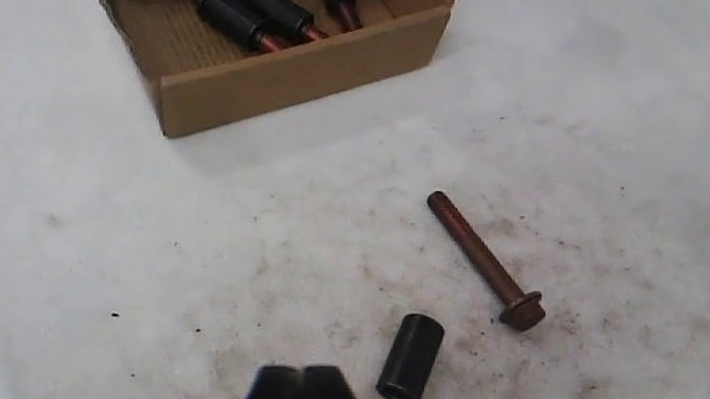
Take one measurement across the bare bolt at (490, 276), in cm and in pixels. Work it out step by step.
Physical size ≈ 6.4 cm
Endpoints: (439, 222), (536, 324)
Size in pixels = sqrt((536 - 439)^2 + (324 - 222)^2) = 141 px
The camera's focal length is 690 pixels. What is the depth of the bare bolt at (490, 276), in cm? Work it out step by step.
Depth = focal length * physical size / size in pixels = 690 * 6.4 / 141 = 31.3 cm
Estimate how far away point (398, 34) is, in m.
0.34
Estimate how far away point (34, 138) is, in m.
0.33
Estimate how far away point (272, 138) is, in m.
0.34
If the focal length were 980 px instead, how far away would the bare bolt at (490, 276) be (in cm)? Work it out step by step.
Depth = focal length * physical size / size in pixels = 980 * 6.4 / 141 = 44.5 cm
